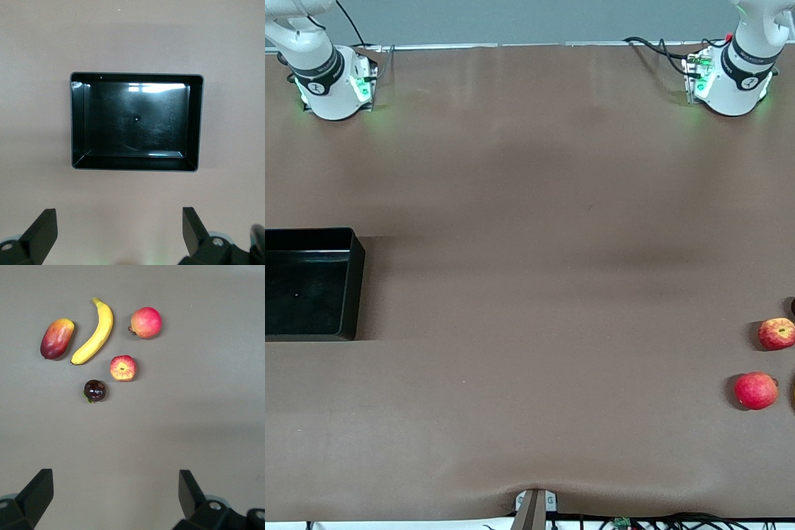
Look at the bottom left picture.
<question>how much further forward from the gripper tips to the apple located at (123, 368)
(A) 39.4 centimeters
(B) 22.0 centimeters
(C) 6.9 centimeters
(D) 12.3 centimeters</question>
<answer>A</answer>
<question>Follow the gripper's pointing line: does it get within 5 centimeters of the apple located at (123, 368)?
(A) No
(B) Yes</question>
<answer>A</answer>
